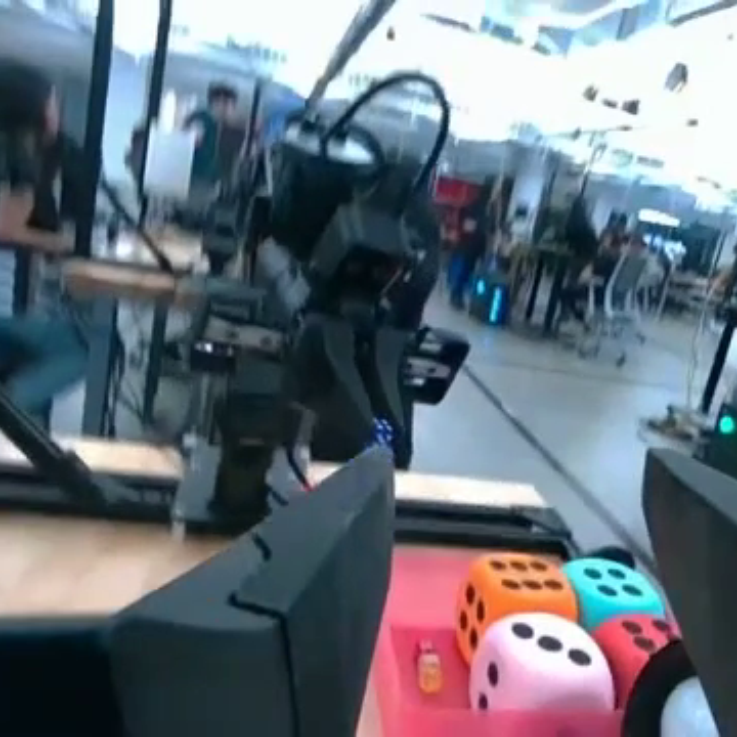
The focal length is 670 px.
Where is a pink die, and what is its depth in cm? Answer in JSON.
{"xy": [539, 668], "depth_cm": 44.3}
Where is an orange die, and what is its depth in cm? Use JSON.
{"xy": [516, 584], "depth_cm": 53.2}
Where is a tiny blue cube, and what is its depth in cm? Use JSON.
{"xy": [617, 592], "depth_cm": 55.3}
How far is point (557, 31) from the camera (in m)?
5.497
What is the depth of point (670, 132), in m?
5.491
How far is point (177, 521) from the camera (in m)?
0.638
